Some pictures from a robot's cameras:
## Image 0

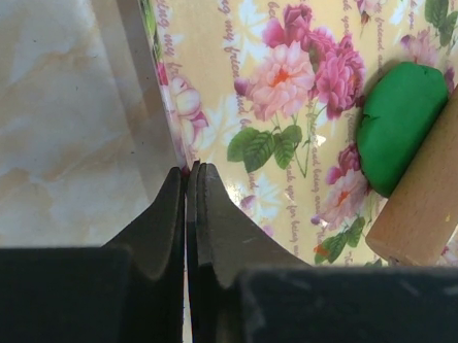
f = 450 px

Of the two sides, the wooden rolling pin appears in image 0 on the right.
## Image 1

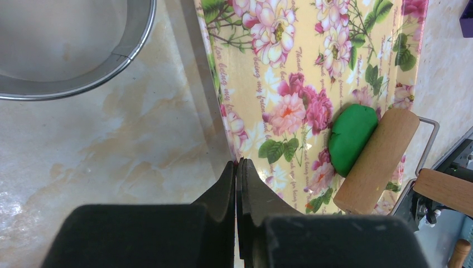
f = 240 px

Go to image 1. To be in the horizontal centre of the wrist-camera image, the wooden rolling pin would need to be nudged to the left.
